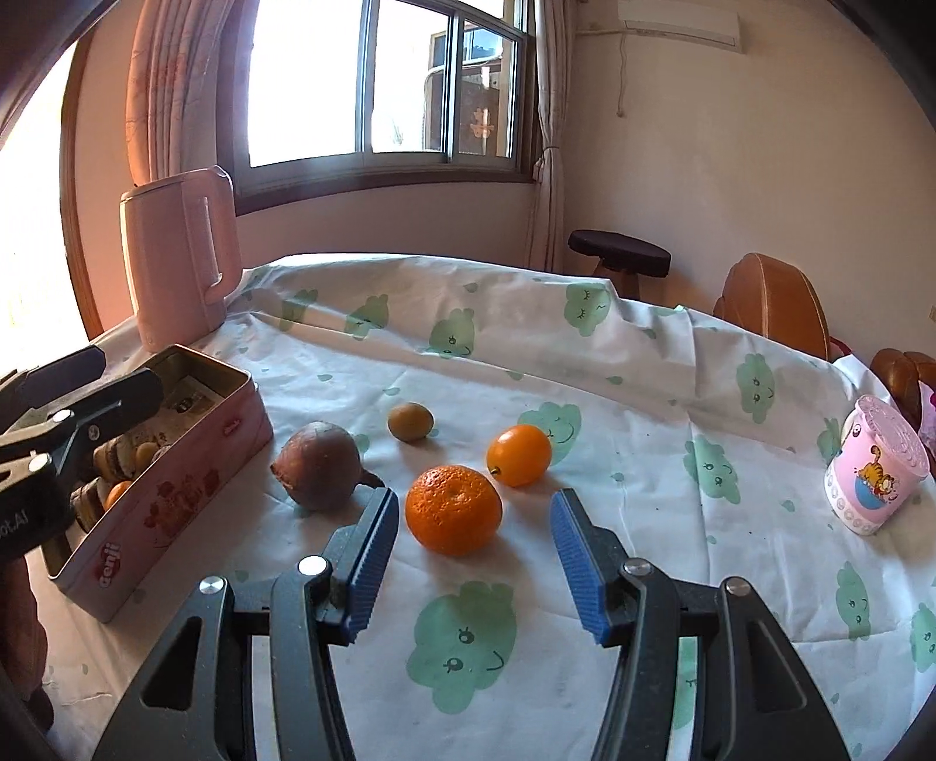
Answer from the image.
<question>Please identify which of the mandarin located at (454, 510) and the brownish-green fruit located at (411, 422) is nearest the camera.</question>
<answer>The mandarin.</answer>
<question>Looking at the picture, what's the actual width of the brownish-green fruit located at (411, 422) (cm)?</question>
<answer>3.1 centimetres.</answer>
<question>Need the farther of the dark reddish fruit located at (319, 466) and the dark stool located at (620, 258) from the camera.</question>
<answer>The dark stool.</answer>
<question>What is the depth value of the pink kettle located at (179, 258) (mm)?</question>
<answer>290 millimetres.</answer>
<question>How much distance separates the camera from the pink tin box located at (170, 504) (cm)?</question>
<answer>14.7 centimetres.</answer>
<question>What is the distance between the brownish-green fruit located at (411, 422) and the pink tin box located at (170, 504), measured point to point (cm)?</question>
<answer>16.4 centimetres.</answer>
